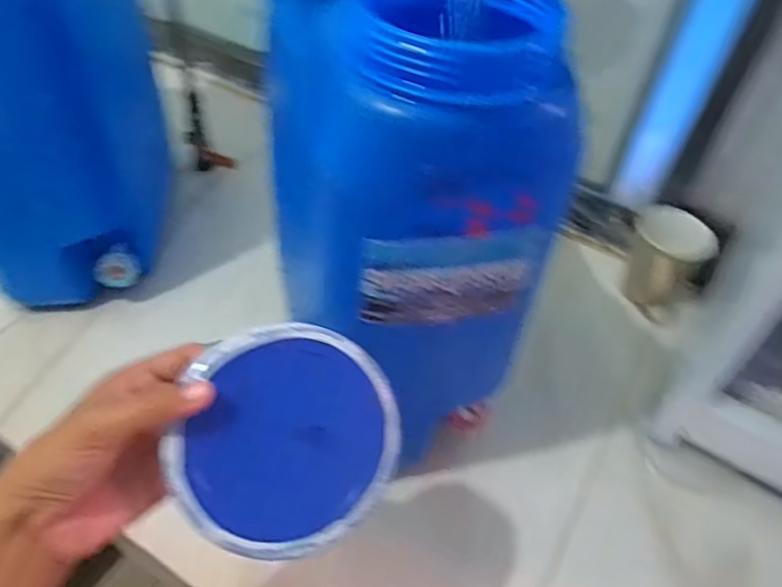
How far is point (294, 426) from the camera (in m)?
0.314
